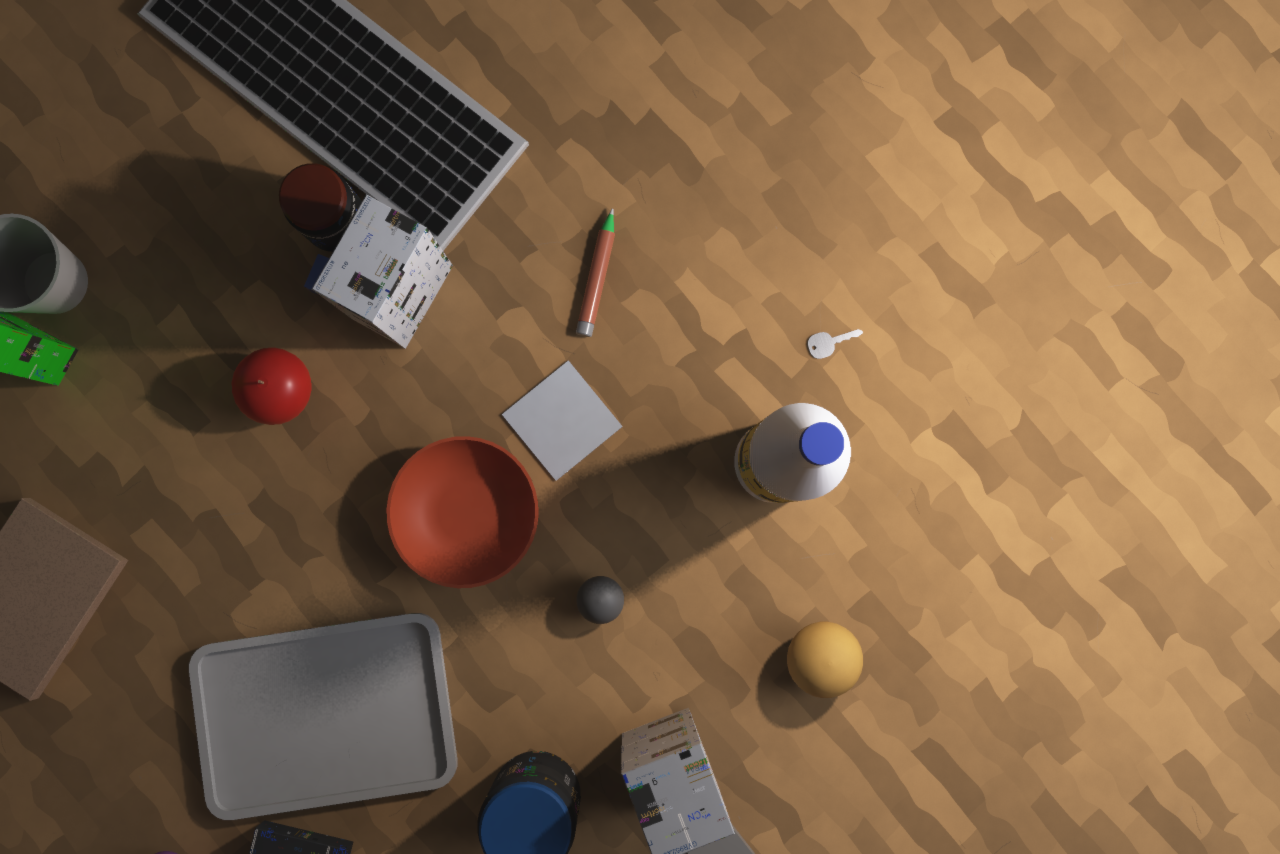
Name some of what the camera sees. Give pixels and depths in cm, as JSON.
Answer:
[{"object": "jar", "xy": [530, 807], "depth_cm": 108.2}, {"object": "bottle", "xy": [793, 455], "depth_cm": 100.3}]

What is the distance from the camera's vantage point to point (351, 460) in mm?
1247

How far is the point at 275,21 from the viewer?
125.7 cm

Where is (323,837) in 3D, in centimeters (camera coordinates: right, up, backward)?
(-28.1, -36.5, -121.3)

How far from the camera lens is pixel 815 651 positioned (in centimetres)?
117.7

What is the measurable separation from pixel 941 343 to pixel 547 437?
1.224ft

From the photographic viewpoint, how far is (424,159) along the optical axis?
124.9 cm

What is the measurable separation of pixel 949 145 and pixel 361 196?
1.800ft

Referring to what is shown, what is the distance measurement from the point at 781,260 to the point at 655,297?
0.399 ft

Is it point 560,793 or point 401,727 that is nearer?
point 560,793

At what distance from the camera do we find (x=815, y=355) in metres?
1.255

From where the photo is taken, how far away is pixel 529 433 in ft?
4.091

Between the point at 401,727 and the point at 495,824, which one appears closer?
the point at 495,824

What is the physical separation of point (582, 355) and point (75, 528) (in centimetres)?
48.4

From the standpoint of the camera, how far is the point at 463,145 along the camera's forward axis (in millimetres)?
1251

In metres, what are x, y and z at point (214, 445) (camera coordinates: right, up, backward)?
(-0.388, -0.017, -1.246)

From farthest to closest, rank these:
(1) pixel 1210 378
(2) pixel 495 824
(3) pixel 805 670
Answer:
(1) pixel 1210 378, (3) pixel 805 670, (2) pixel 495 824

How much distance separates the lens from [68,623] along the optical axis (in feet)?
3.982
